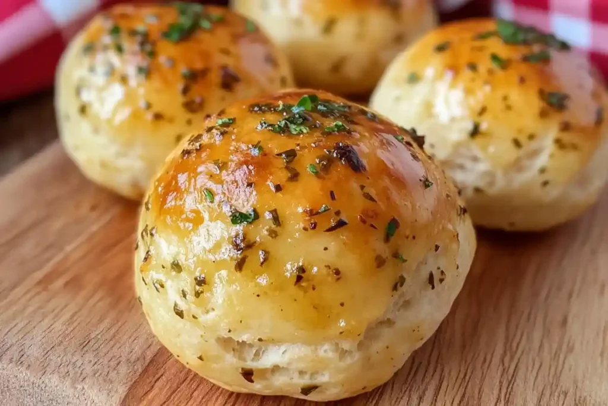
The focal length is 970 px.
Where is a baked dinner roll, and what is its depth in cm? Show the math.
Position in the image: (300, 248)
Endpoints: (137, 268), (471, 226)
Apparent size = sqrt((471 - 137)**2 + (268 - 226)**2) = 337 px
Physical size ~ 6.3 cm
Depth = focal length * physical size / apparent size = 970 * 6.3 / 337 = 18.1 cm
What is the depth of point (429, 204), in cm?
18.6
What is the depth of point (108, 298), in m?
0.216
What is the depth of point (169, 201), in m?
0.186
